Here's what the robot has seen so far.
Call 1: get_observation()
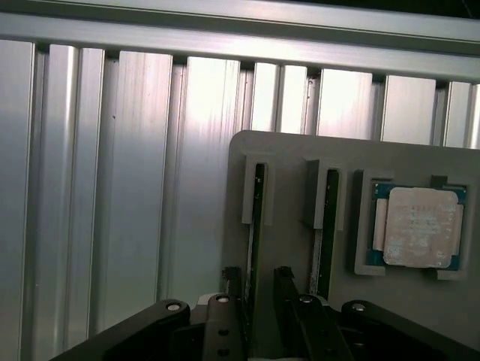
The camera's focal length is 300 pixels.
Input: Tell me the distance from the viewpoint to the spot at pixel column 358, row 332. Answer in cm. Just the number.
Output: 9.4
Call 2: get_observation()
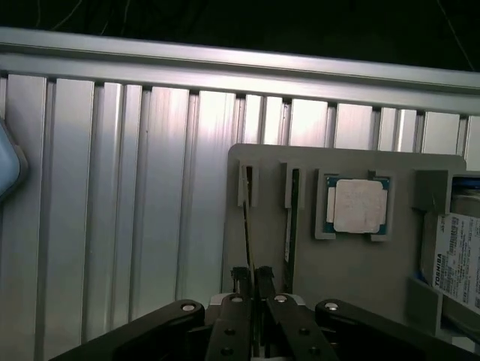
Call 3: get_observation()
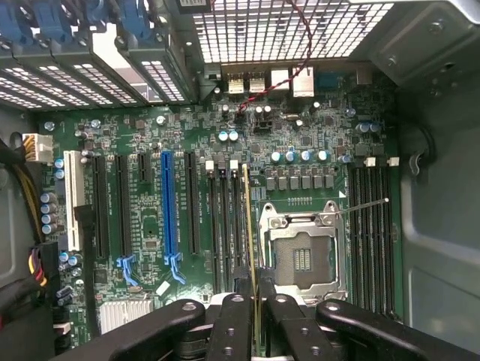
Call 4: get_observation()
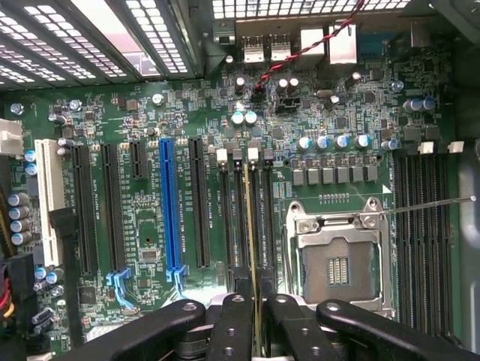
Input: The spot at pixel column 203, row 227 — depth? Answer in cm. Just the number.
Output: 20.7
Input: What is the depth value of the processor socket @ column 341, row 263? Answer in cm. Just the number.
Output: 21.3
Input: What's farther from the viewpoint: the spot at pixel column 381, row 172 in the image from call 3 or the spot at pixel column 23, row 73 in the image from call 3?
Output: spot at pixel column 381, row 172 in the image from call 3
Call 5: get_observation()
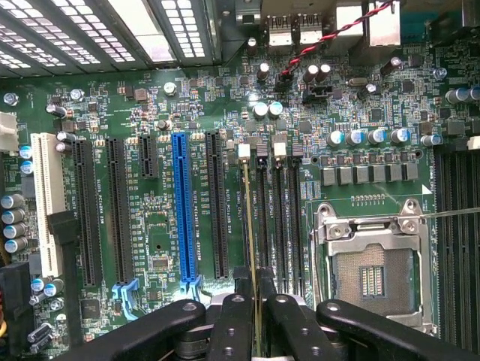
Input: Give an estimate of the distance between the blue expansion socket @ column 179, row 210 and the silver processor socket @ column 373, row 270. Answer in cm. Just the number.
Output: 12.9
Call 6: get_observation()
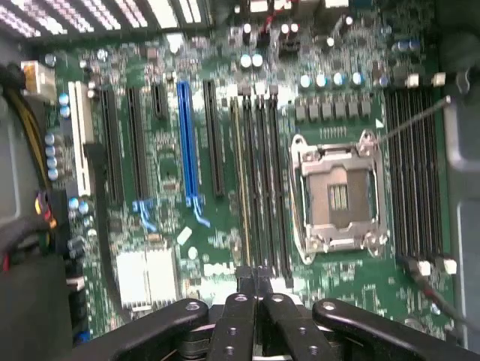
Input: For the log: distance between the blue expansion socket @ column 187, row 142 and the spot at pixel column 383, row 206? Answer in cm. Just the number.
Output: 16.7
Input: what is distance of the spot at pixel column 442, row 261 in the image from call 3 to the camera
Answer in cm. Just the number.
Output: 22.0
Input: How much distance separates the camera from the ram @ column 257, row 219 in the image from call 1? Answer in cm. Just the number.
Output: 14.9
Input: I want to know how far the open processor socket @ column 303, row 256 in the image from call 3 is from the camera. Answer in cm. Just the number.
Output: 26.5
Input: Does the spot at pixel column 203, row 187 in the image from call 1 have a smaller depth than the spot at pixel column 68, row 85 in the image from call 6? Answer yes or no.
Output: yes
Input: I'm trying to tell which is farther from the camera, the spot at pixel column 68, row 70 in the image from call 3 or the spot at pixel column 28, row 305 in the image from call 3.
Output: spot at pixel column 28, row 305 in the image from call 3
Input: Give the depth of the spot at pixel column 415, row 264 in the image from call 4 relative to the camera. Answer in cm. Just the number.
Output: 21.2
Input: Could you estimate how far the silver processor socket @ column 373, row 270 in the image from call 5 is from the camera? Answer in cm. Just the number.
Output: 18.9
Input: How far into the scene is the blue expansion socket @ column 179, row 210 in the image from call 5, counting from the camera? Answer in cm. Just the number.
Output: 18.0
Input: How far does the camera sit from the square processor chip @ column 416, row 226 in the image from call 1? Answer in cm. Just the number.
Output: 15.9
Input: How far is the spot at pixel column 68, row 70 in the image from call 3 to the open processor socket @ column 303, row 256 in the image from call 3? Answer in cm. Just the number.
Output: 22.7
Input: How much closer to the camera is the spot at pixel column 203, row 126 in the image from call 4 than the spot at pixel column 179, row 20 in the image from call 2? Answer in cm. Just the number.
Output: 82.6
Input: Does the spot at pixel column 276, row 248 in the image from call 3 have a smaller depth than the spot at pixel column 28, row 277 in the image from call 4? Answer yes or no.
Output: no
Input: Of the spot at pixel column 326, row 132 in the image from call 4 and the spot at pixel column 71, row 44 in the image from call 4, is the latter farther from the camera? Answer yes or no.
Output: no
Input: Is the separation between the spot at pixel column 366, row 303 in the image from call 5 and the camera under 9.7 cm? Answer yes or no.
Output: no
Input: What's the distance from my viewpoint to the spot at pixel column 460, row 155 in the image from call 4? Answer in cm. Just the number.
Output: 21.2
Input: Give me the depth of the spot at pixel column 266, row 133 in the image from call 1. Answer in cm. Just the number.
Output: 17.1
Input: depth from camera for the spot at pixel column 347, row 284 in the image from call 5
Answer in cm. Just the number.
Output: 18.8
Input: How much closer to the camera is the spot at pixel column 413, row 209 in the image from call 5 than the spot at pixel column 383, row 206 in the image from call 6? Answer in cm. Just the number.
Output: 5.0
